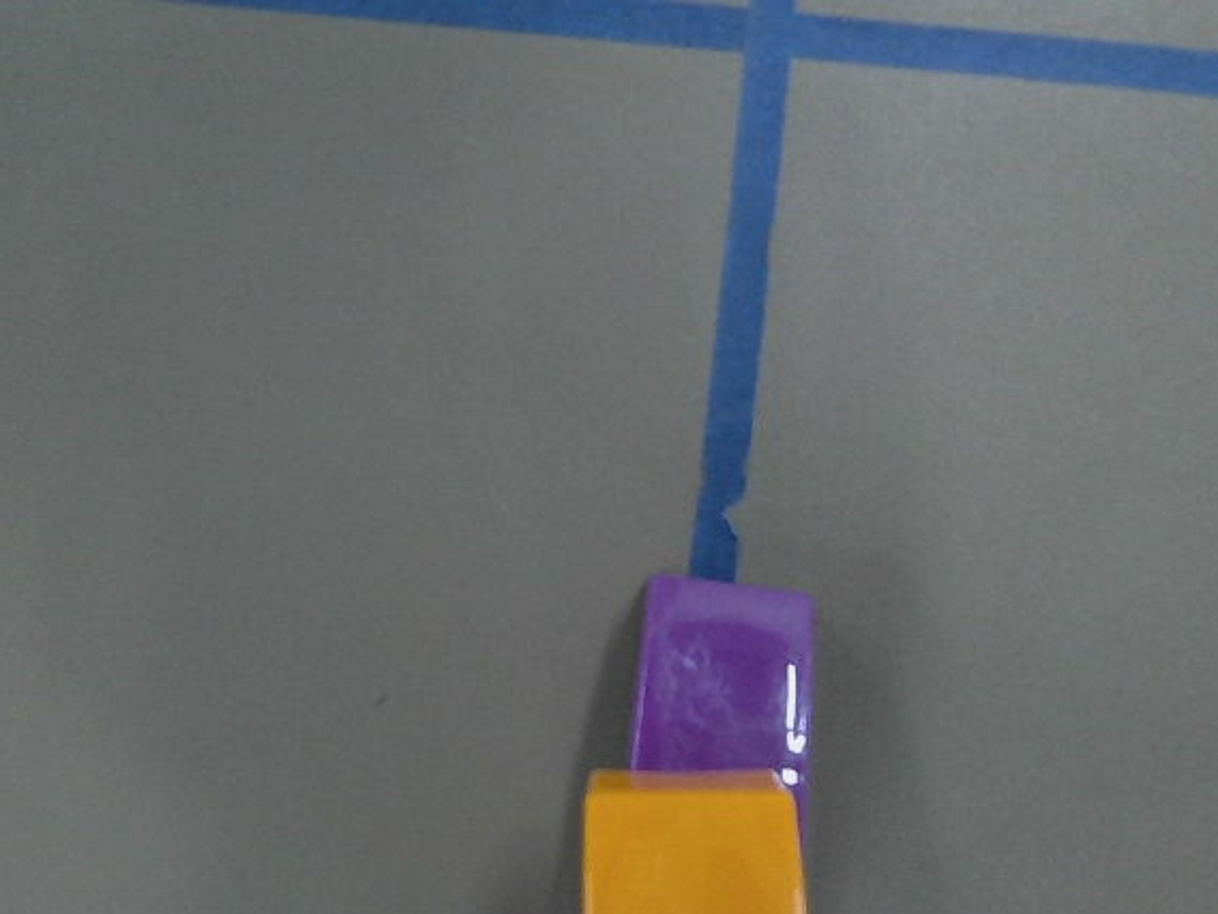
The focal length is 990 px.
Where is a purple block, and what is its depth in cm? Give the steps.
Location: (723, 674)
Opposite edges: (638, 689), (811, 709)
Apparent span = sqrt((811 - 638)**2 + (709 - 689)**2) = 174 px
True span ~ 3.1 cm
Distance from the camera = focal length * true span / apparent span = 990 * 3.1 / 174 = 17.6 cm
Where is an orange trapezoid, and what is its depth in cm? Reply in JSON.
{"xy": [695, 902], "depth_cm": 14.7}
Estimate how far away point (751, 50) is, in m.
0.212
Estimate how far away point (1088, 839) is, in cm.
19.9
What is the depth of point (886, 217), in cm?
20.9
